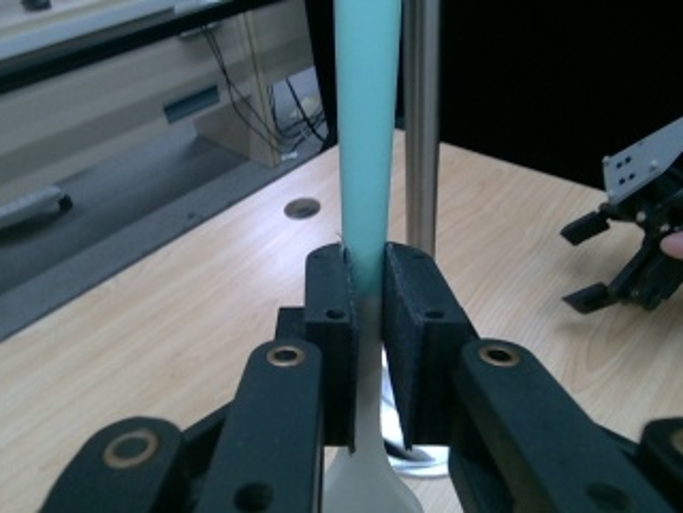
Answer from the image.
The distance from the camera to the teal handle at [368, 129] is 3 inches.
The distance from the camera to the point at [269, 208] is 25 inches.
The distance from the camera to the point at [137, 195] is 72 inches.
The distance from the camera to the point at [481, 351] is 3 inches.
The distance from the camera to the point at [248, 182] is 72 inches.
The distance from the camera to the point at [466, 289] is 19 inches.
